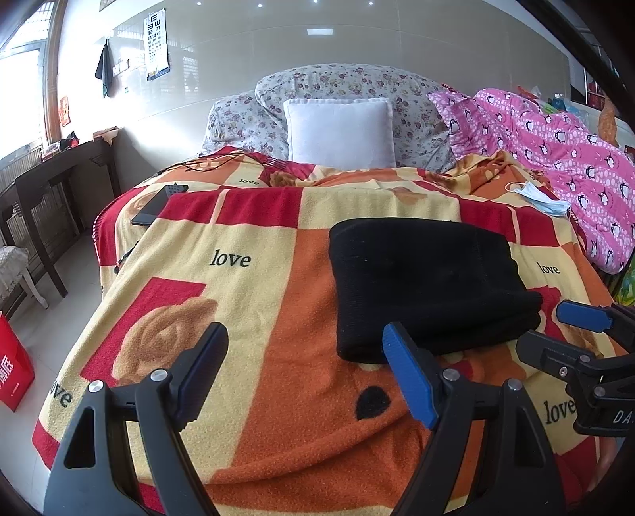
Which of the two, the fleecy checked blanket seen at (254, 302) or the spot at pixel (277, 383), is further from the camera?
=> The fleecy checked blanket seen at (254, 302)
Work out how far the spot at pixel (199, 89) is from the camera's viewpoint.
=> 104.7 centimeters
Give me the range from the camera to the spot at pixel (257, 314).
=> 22.3 centimeters
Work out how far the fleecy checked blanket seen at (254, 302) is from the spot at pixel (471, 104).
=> 118.5 centimeters
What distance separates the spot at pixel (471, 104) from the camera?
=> 73.1 centimeters
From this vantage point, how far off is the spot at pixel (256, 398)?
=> 15.5 centimeters
